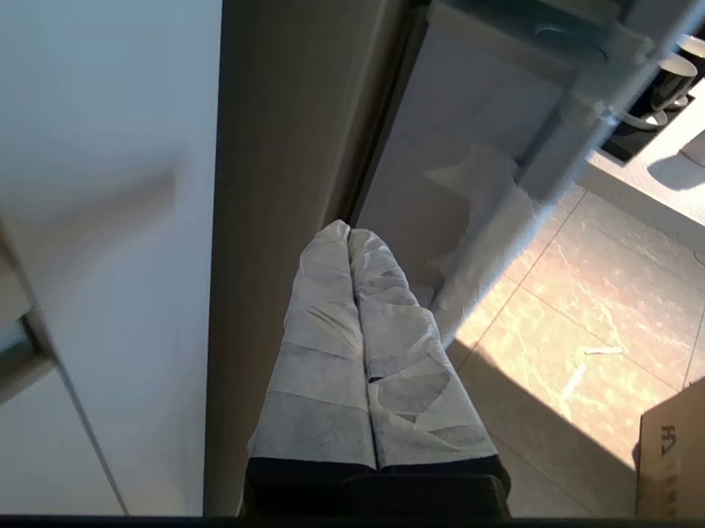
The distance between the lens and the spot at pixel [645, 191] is 77.2 centimetres.
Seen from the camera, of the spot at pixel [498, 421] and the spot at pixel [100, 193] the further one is the spot at pixel [498, 421].
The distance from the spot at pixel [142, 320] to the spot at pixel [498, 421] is 142.1 centimetres.
